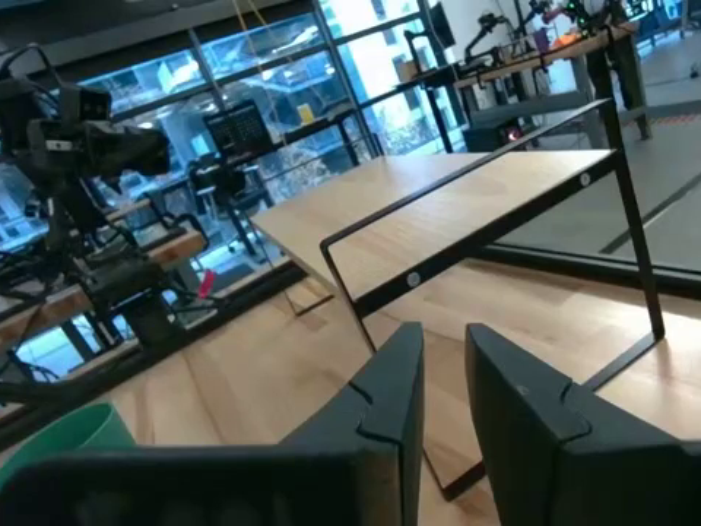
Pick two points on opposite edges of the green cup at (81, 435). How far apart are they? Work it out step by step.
Real size ≈ 8.1 cm
Edges: (8, 460), (121, 422)
Size in the image = √((121 - 8)² + (460 - 422)²) = 119 px
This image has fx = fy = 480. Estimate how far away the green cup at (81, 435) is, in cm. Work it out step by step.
Depth = focal length · real size / size in the image = 480 · 8.1 / 119 = 32.7 cm
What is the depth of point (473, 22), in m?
3.837
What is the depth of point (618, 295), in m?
0.422
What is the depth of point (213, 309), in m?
0.731
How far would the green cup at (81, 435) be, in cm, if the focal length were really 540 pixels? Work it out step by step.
Depth = focal length · real size / size in the image = 540 · 8.1 / 119 = 36.8 cm
